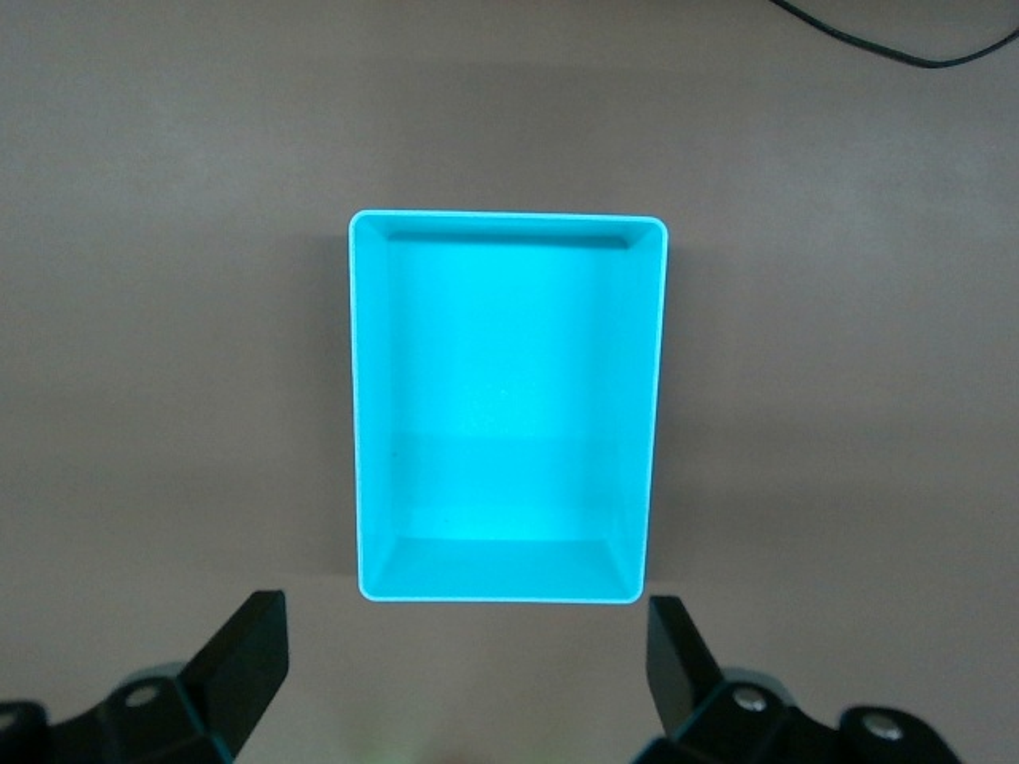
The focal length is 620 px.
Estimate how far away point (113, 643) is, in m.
0.626
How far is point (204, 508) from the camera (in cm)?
60.0
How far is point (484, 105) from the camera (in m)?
0.536
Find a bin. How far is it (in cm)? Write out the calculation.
Location: (508, 220)
Edge pixels: (354, 405), (657, 410)
Size in the image = √((657 - 354)² + (410 - 405)²) = 303 px
True size ≈ 23.6 cm
Distance from the camera = focal length · true size / size in the image = 620 · 23.6 / 303 = 48.3 cm
